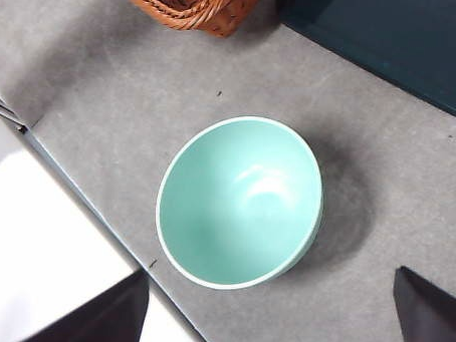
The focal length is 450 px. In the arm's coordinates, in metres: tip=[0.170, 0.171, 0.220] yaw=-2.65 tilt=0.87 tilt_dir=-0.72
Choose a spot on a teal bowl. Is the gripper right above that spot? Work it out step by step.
Teal bowl: pixel (239, 203)
Going straight down, the gripper lands at: (388, 340)
Error right in the picture ≈ -0.104 m
Error up in the picture ≈ 0.104 m
Picture right, in the arm's axes = (cos(yaw), sin(yaw)) = (cos(-2.65), sin(-2.65)) = (-0.882, -0.472)
Picture up, in the arm's axes = (-sin(yaw), cos(yaw)) = (0.472, -0.882)
Move = error right · picture right + error up · picture up = -0.104 · (-0.882, -0.472) + 0.104 · (0.472, -0.882) = (0.141, -0.043) m
Goal = tip + move = (0.170, 0.171) + (0.141, -0.043) = (0.311, 0.128) m
Distance to move = √(0.141² + (-0.043)²) = 0.147 m
Lined up (within 0.02 m)? 0.147 ≥ 0.02, so no
